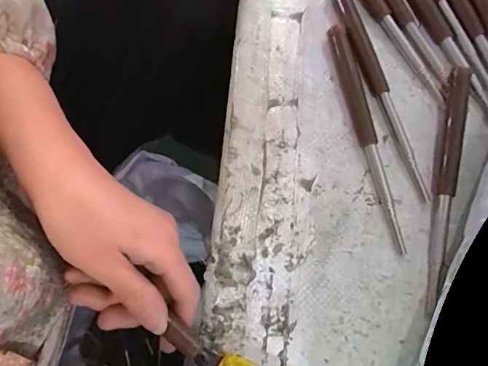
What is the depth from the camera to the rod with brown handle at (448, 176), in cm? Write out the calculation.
Edge pixels: (462, 67), (425, 314)
True span across the view ~ 18.1 cm
Span in pixels = sqrt((462 - 425)**2 + (314 - 67)**2) = 250 px
Focal length ~ 410 px
Depth = focal length * true span / span in pixels = 410 * 18.1 / 250 = 29.7 cm
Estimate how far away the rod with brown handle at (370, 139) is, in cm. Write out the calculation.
Edge pixels: (332, 26), (405, 254)
True span across the view ~ 17.4 cm
Span in pixels = sqrt((405 - 332)**2 + (254 - 26)**2) = 239 px
Depth = focal length * true span / span in pixels = 410 * 17.4 / 239 = 29.8 cm
